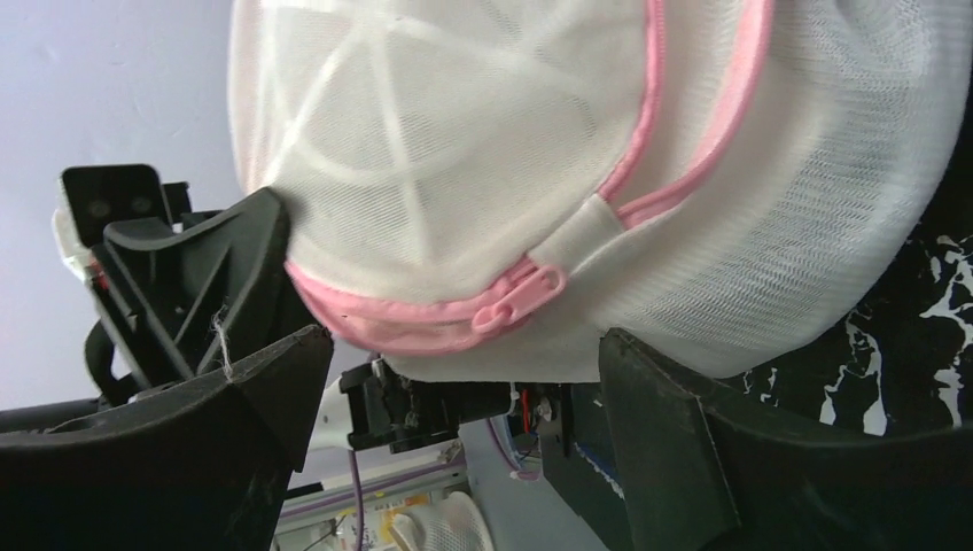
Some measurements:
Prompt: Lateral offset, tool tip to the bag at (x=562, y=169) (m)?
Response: Roughly 0.027 m right.

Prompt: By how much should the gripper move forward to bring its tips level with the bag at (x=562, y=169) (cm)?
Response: 2.0 cm in the pointing direction.

